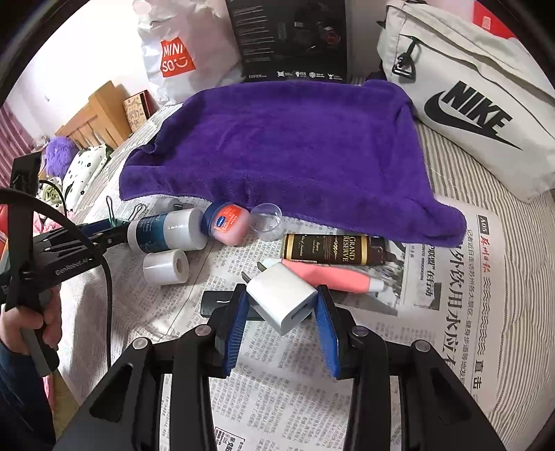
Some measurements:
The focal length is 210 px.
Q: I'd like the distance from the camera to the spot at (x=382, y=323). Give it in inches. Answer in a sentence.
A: The estimated depth of the spot at (x=382, y=323) from the camera is 5.1in.
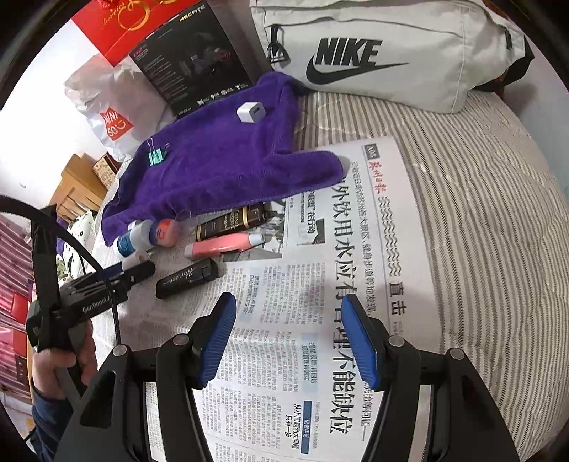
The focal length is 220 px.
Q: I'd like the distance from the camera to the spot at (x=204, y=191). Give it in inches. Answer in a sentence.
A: The estimated depth of the spot at (x=204, y=191) from the camera is 8.1in.
